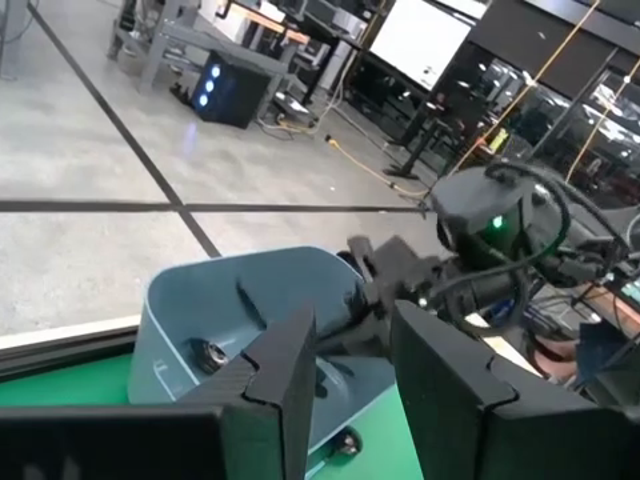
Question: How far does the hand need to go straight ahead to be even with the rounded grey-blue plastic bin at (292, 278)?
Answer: Looks like 15.1 in.

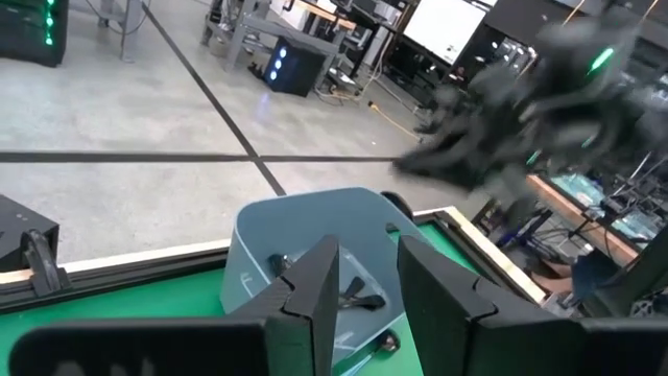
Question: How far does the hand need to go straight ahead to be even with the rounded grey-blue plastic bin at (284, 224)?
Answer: Looks like 11.7 in.

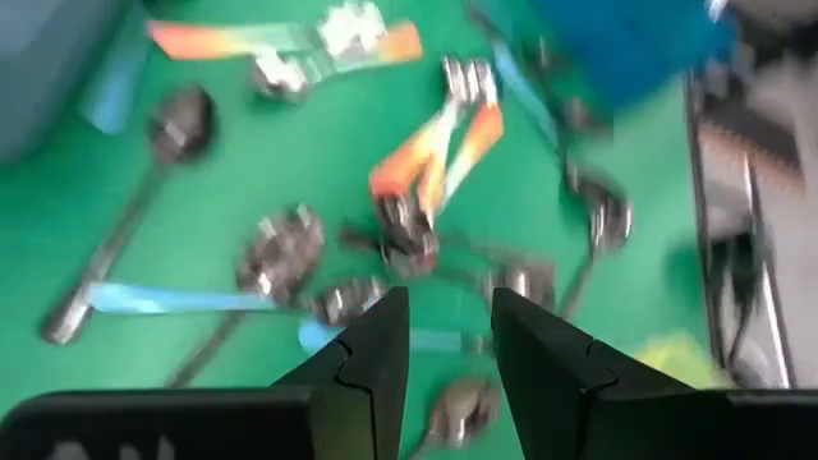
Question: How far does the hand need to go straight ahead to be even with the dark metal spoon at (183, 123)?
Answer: Looks like 6.5 in.

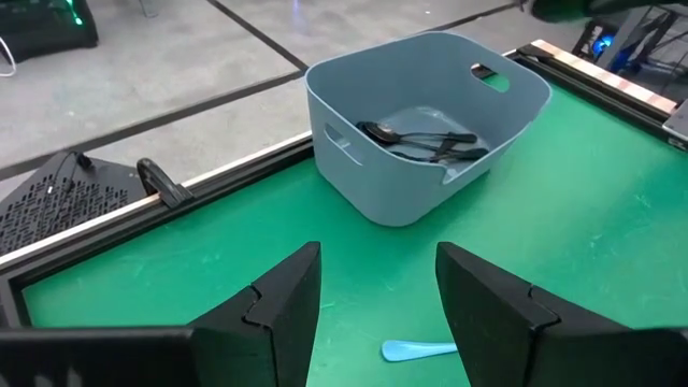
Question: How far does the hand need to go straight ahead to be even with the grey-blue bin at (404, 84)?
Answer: Looks like 16.4 in.

